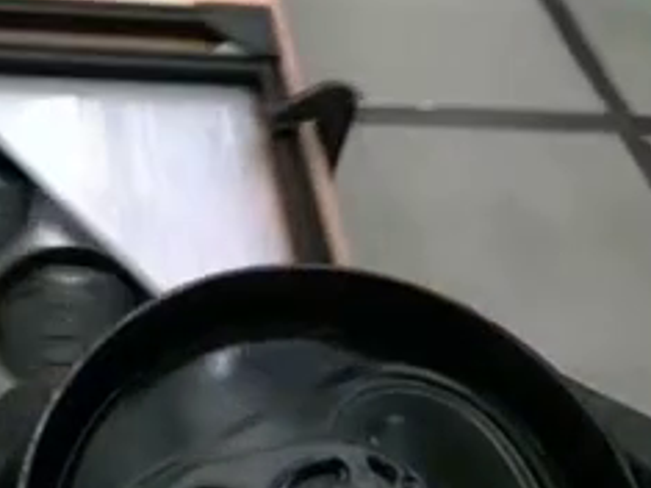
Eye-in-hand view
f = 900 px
i need the depth for the spot at (461, 389)
Answer:
about 0.3 feet
How much further from the lens than the spot at (596, 311) is the spot at (494, 56)?
Answer:
about 1.6 feet
How much distance separates the camera from the spot at (552, 34)?
Answer:
about 8.0 feet
